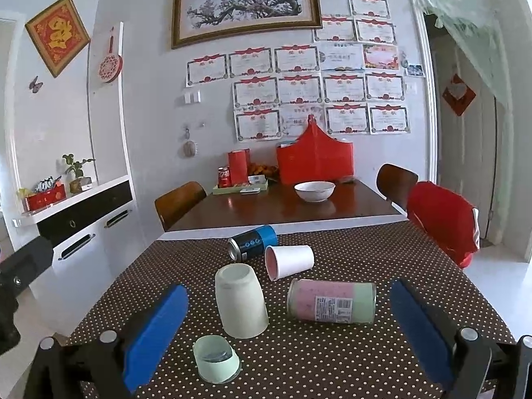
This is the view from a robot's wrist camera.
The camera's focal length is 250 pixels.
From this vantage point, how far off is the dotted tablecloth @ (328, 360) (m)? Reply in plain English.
The distance from the camera to the dotted tablecloth @ (328, 360) is 0.312 meters.
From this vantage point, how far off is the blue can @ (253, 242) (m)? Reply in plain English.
The distance from the camera to the blue can @ (253, 242) is 0.599 meters.
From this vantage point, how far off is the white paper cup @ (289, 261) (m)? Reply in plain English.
The distance from the camera to the white paper cup @ (289, 261) is 0.505 meters.
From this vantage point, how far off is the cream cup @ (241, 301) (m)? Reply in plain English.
The distance from the camera to the cream cup @ (241, 301) is 0.347 meters.
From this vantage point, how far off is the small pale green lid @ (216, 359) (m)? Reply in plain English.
The distance from the camera to the small pale green lid @ (216, 359) is 0.276 meters.
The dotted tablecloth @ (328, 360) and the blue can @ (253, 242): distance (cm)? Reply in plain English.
Going straight from the dotted tablecloth @ (328, 360) to the blue can @ (253, 242) covers 34.9 centimeters.
